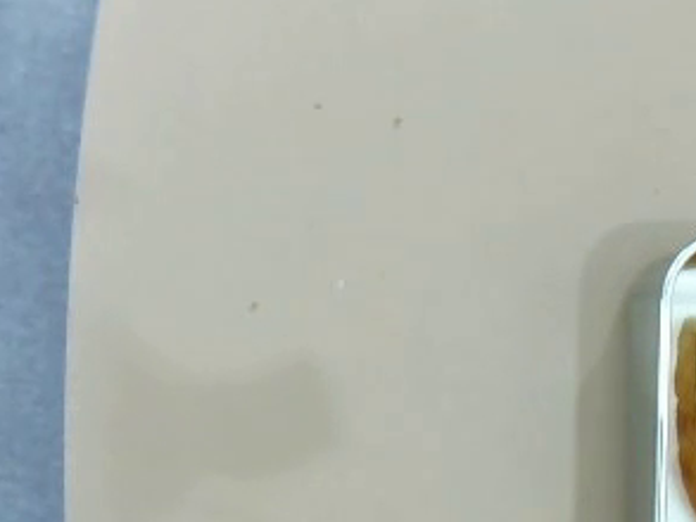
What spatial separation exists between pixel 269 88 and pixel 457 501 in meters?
0.190

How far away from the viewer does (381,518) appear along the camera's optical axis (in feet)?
1.153

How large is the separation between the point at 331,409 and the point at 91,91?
16.6cm

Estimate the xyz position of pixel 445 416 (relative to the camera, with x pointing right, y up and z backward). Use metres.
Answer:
(0.040, -0.065, -0.354)

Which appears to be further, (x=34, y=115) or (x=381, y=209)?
(x=34, y=115)

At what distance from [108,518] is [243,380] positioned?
83mm

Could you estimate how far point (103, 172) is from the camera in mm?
346

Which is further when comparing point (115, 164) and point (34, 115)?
point (34, 115)

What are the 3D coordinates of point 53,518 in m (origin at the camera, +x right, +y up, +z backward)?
(-0.434, -0.358, -1.163)

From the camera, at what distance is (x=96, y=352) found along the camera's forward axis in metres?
0.345

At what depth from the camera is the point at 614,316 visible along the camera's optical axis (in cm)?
36.1

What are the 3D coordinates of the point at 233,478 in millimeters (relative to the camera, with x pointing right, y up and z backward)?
(-48, -88, -347)

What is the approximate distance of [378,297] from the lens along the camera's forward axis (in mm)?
353

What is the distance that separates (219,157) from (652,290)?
0.633 feet

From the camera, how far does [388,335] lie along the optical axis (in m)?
0.354

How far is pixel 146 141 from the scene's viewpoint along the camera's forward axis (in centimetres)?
34.8

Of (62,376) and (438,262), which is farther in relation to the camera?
(62,376)

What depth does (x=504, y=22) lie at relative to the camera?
0.360 metres

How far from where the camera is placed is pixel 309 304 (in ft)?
1.153

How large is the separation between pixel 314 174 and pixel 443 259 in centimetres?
6.3
